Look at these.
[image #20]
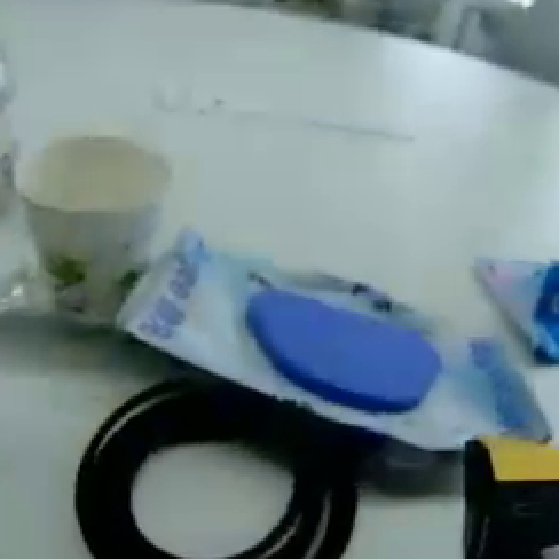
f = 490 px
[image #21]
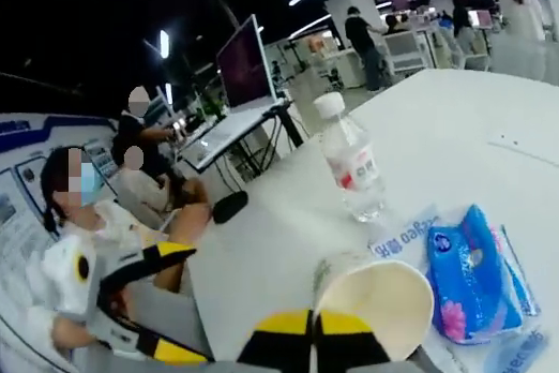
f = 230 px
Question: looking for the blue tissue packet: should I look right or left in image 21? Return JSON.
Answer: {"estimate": "right"}

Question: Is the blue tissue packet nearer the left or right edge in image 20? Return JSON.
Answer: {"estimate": "left"}

